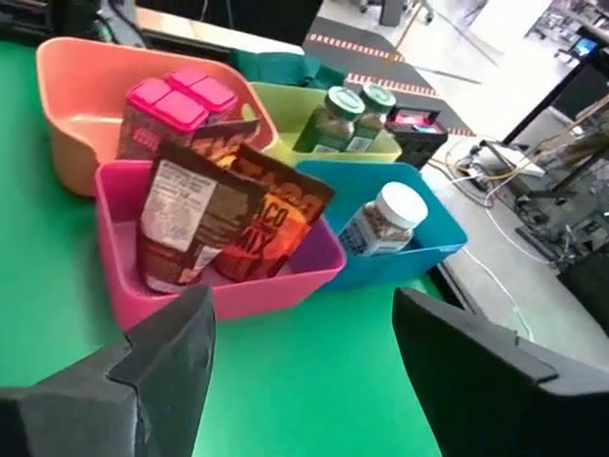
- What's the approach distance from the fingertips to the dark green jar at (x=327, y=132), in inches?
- 14.9 in.
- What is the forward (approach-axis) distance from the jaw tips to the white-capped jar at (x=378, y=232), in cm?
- Still 24.8 cm.
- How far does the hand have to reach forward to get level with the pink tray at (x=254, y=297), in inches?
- Looks like 7.3 in.
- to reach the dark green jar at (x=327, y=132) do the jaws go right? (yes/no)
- yes
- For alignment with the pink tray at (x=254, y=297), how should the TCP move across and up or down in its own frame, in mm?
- In the end effector's frame, pointing the fingers straight at the pink tray at (x=254, y=297) calls for a shift of 24 mm to the left and 104 mm down.
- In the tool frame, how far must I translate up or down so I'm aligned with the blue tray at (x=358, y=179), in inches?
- The up/down offset of the blue tray at (x=358, y=179) from the tool axis, in the gripper's own frame, is 2.2 in down.
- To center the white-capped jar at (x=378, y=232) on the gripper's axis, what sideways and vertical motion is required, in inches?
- It's 3.3 in to the right and 2.9 in down.
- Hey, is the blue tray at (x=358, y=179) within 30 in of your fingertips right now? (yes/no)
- yes
